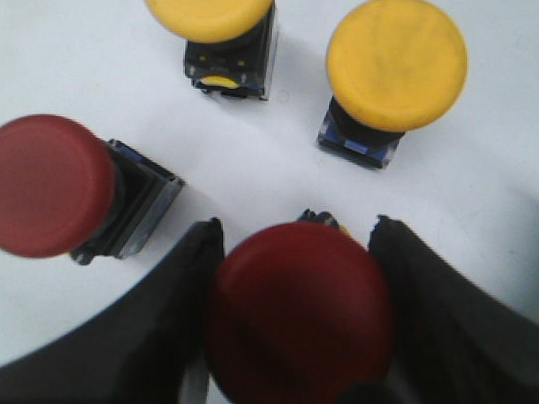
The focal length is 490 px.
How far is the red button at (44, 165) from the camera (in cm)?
12.9
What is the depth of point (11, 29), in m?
0.214
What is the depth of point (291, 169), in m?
0.203
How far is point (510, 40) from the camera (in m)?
0.212
